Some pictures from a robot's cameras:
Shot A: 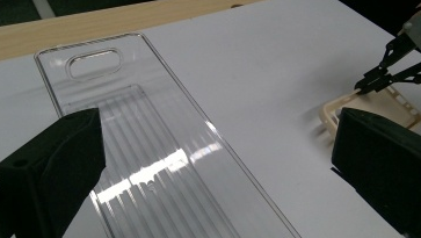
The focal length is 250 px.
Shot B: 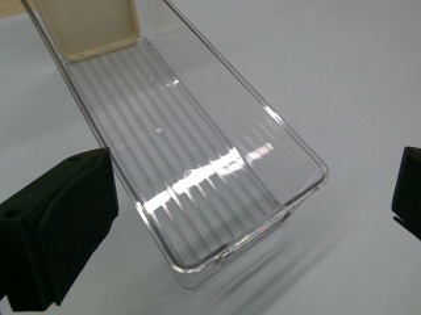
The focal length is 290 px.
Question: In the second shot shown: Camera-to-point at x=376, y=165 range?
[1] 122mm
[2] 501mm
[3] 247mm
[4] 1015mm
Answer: 3

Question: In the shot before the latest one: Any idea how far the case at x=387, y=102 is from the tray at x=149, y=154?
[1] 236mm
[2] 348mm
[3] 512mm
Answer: 2

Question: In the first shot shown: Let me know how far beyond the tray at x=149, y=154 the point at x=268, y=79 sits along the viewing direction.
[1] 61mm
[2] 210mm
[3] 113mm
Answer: 3

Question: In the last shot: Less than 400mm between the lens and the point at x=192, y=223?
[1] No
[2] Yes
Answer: 2

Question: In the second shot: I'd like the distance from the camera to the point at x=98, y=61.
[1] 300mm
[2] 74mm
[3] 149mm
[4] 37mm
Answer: 1

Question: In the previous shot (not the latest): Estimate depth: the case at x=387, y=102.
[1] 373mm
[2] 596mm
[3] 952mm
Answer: 1

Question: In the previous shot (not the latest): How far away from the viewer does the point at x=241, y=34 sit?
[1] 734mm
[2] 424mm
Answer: 2

